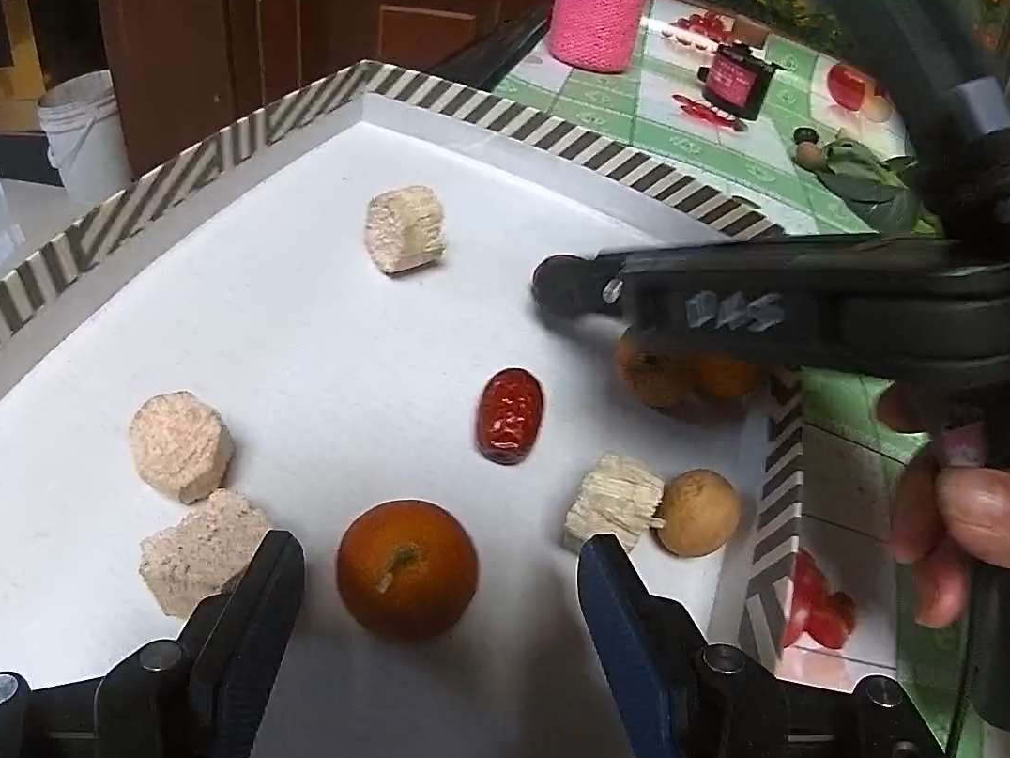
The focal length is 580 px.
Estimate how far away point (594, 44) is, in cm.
40.9
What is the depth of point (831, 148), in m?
0.35
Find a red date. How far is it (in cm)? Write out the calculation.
Pixel: (511, 410)
Edge pixels: (497, 462), (521, 368)
Apparent size = √((521 - 497)² + (462 - 368)²) = 97 px
Real size ≈ 2.9 cm
Distance from the camera = focal length · real size / apparent size = 580 · 2.9 / 97 = 17.3 cm
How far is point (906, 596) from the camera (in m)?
0.15
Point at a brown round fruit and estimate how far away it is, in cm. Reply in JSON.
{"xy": [406, 564], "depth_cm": 11.9}
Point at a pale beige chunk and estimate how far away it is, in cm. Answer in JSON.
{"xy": [182, 444], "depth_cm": 13.1}
